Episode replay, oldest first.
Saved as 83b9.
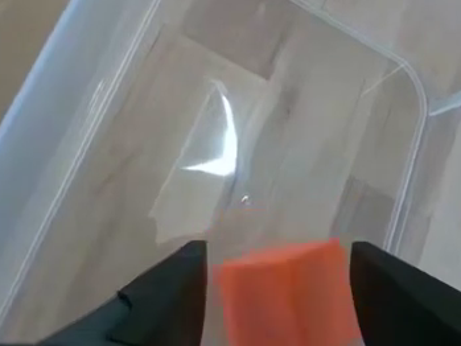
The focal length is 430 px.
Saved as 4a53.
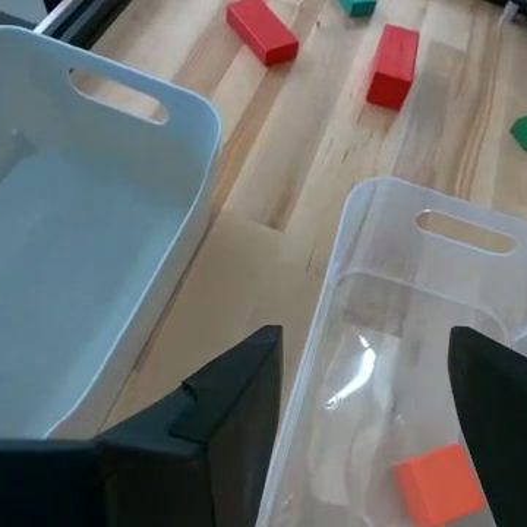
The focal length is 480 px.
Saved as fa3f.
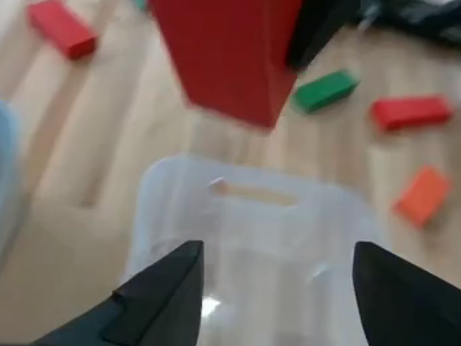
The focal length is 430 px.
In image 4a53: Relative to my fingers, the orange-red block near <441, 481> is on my right.
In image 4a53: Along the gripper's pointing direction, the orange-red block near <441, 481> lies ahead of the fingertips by 0.08 metres.
